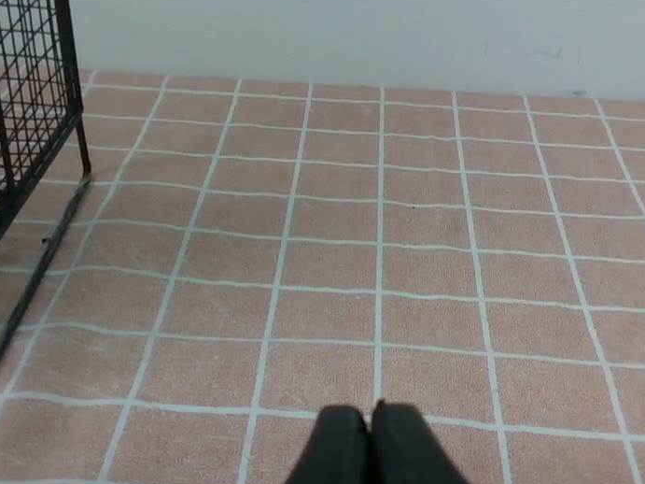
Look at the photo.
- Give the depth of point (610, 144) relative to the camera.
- 0.541 metres
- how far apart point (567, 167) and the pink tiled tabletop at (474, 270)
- 0.128 metres
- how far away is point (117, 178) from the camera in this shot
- 0.486 metres
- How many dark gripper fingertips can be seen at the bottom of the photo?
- There are two dark gripper fingertips.
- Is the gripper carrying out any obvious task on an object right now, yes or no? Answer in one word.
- No
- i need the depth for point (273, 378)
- 0.360 metres
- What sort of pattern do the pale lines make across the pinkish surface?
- A grid of squares
